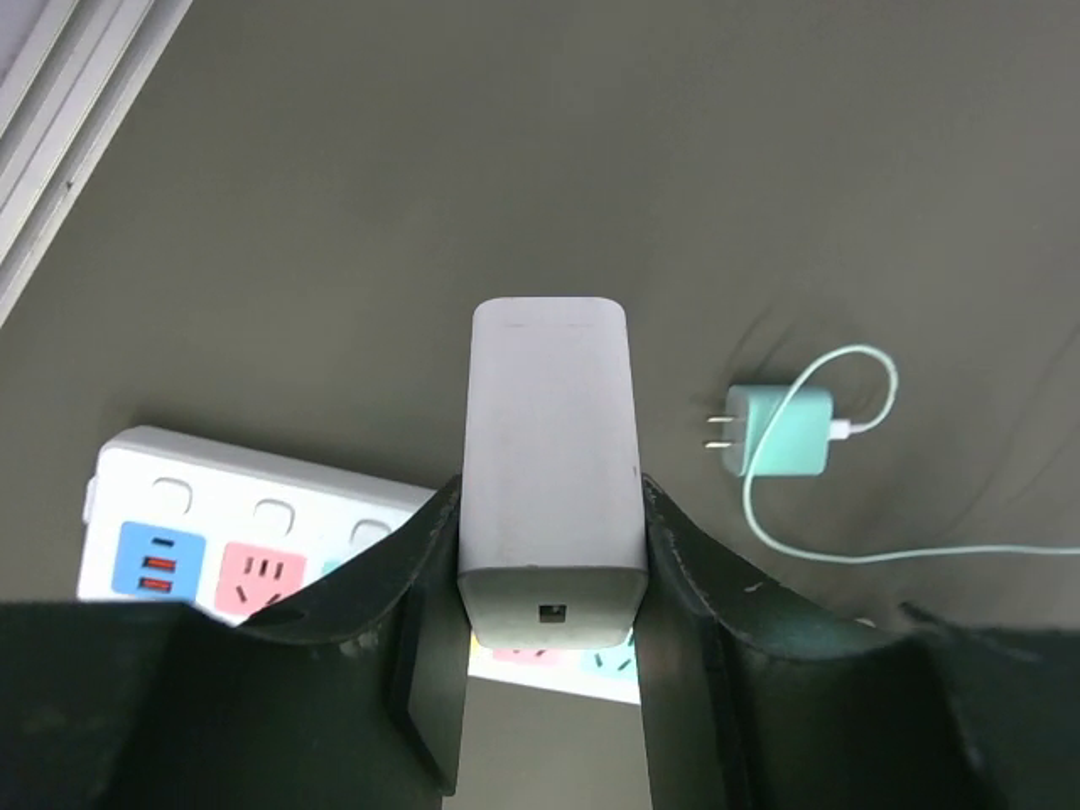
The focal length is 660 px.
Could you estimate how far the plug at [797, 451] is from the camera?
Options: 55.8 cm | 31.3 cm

31.3 cm

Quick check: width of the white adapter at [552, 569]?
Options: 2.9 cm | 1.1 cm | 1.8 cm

2.9 cm

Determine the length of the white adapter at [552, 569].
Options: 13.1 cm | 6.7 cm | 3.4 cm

6.7 cm

